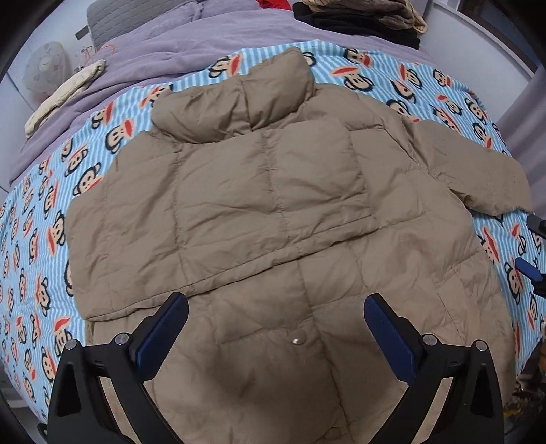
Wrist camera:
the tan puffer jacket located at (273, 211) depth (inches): 7.4
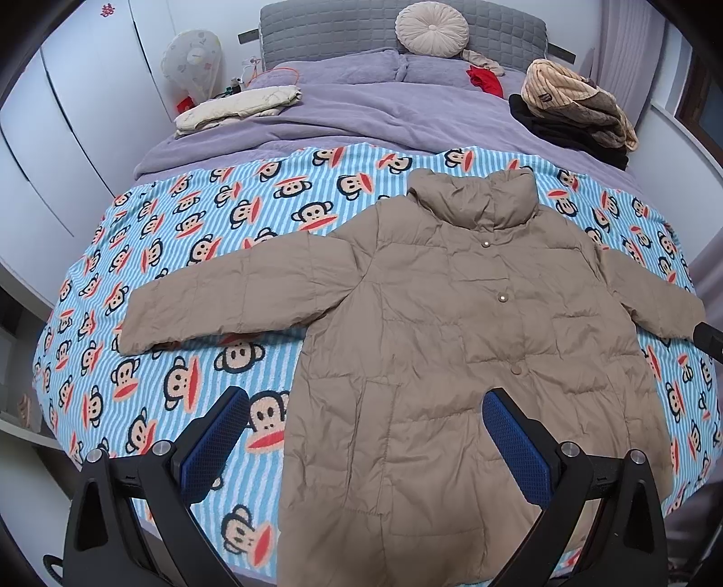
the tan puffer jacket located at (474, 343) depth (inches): 12.6
